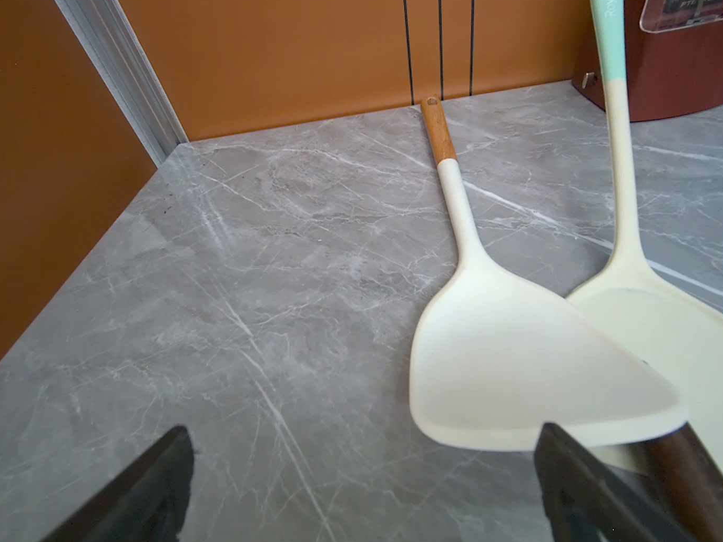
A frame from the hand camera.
If you want to line up with the dark wooden handle seen at [704, 504], is it a left or a right move? Tell me briefly. -> The dark wooden handle seen at [704, 504] lies to the gripper's right.
